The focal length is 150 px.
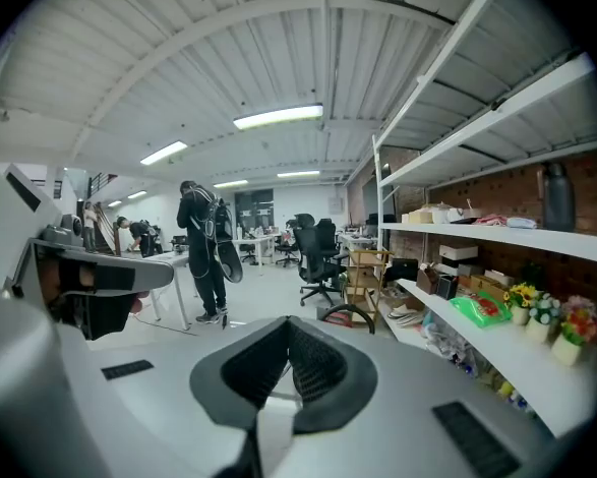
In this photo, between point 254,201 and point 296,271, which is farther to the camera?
point 254,201

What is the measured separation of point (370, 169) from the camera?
3281 millimetres

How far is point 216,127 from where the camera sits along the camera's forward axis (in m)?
2.193

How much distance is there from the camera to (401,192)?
2.068 meters

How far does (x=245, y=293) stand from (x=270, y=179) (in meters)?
3.796

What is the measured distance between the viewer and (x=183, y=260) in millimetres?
1319

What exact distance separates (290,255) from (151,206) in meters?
5.081

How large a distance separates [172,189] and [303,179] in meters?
4.294

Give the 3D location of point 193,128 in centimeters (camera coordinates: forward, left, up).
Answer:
(204.7, 183.2, 198.3)

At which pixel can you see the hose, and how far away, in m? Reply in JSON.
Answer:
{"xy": [348, 307], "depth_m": 0.860}

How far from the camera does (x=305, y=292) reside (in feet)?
7.443

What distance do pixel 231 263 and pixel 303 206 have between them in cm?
384.2

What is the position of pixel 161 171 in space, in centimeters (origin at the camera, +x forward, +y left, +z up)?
(328.8, 393.1, 198.8)

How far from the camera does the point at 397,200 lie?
2.219 m

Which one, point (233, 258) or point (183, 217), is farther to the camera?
point (233, 258)

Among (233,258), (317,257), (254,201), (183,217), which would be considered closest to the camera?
(183,217)

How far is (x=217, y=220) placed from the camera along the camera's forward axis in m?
1.419

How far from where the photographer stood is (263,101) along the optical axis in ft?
5.816
